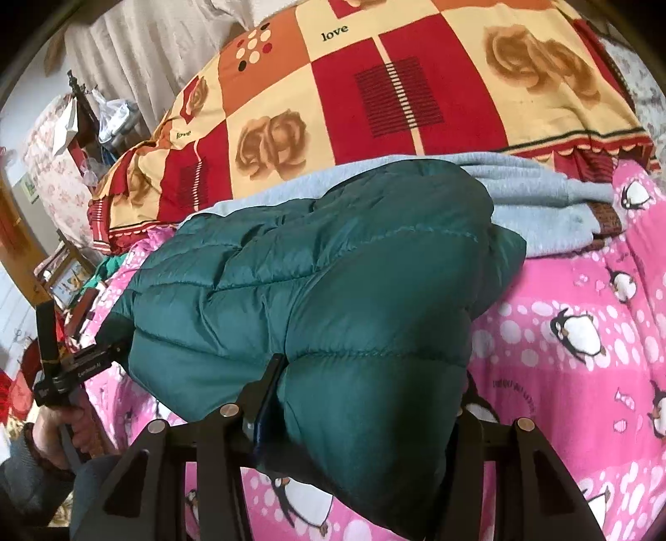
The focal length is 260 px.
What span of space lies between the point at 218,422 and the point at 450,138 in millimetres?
401

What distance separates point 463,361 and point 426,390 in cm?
2.2

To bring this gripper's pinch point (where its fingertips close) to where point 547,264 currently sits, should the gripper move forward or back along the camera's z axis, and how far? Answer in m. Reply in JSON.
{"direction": "forward", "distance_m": 0.056}

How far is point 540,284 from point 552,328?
0.051 m

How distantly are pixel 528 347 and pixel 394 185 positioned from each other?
14.5 cm

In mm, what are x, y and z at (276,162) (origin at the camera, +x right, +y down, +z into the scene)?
(-114, -258, 443)

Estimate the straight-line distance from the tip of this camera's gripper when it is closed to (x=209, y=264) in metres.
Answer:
0.112

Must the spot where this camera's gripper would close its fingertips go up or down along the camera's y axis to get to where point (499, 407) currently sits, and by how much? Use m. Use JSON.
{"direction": "down", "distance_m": 0.032}

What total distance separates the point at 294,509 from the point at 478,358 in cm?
15.8

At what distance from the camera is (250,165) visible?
1.564 ft

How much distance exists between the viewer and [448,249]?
96 mm

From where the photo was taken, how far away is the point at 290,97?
383mm

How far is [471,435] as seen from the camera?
0.203 feet

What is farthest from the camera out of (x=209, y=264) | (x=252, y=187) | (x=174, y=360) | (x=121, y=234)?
(x=121, y=234)

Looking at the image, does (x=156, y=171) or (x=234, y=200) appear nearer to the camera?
(x=234, y=200)

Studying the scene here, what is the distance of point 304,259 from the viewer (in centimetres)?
12.9

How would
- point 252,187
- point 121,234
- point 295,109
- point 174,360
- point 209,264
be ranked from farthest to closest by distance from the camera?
point 121,234 > point 252,187 > point 295,109 > point 209,264 > point 174,360

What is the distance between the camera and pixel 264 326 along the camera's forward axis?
0.119 meters

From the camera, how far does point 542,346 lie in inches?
5.36

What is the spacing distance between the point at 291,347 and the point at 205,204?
61.0 cm

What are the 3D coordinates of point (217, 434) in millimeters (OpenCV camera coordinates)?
(-35, 42, 63)

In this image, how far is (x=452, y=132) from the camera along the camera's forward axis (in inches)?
11.28

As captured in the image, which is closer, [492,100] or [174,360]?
[174,360]

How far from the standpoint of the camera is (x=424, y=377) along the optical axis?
67 millimetres

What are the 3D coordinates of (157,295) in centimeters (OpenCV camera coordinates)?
(-14.3, 0.0, 17.1)

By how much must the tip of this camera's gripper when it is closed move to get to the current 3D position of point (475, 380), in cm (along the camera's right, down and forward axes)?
(9.0, 1.9, 1.3)

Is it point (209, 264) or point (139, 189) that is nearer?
point (209, 264)
